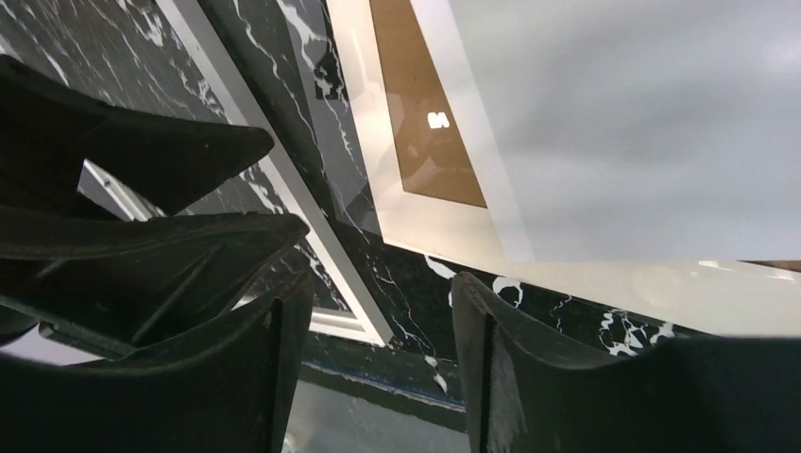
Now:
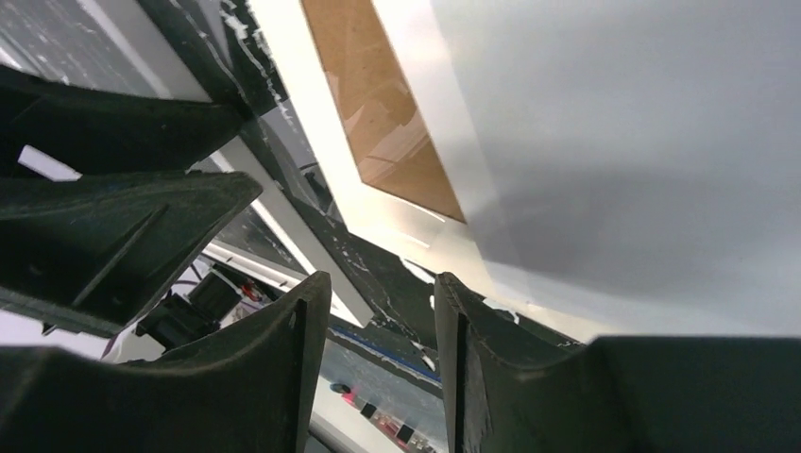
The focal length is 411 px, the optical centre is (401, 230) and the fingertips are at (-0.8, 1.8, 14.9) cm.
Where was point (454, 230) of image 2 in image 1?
[475, 216]
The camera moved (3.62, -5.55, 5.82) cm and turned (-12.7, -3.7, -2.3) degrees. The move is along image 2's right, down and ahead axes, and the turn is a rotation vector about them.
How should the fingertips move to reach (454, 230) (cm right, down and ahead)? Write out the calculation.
In image 1: (475, 216)
Lens distortion: small
Without the rotation = (475, 216) rotated by (12.7, 3.7, 2.3) degrees = (508, 125)
Shift in y = 125 - 230 = -105 px
Pixels from centre = 125 - 230 = -105 px
Depth = (focal length * move down - pixels from centre * move ahead) / shift = (411 * (-5.55) - (-105) * 5.82) / (-105) = (-2281.05 - (-611.1)) / (-105) = -1669.95 / (-105) = 15.9 cm
Right of the camera = (x - centre x) * depth / focal length = (454 - 401) * 15.9 / 411 = 2.1 cm
Down from the camera = (y - centre y) * depth / focal length = (230 - 230) * 15.9 / 411 = 0.0 cm
Offset = (right, down, depth) - fingertips = (2.1, 0.0, 15.9) - (-0.8, 1.8, 14.9) = (2.9, -1.8, 1.0) cm
Between the fingers? no
